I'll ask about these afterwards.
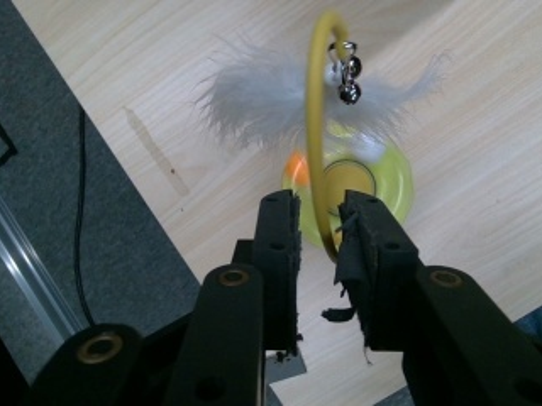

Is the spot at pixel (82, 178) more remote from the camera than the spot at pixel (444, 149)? Yes
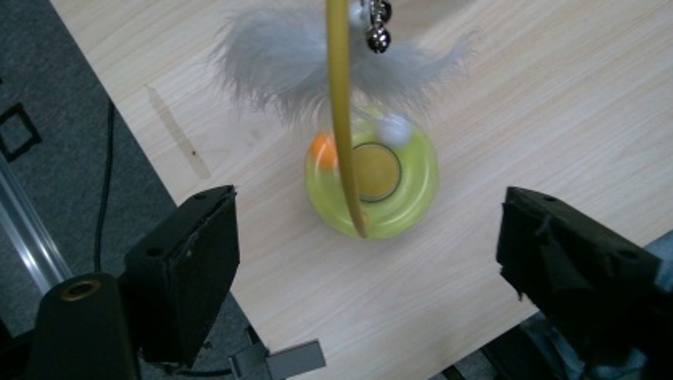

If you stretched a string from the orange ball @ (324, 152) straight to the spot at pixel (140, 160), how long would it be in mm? ~873 mm
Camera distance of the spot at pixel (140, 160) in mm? ~924 mm
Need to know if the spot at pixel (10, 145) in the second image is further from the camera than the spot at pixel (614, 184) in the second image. Yes
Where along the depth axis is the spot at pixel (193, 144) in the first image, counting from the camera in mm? ~306 mm
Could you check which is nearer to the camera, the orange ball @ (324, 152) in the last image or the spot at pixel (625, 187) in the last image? The orange ball @ (324, 152) in the last image
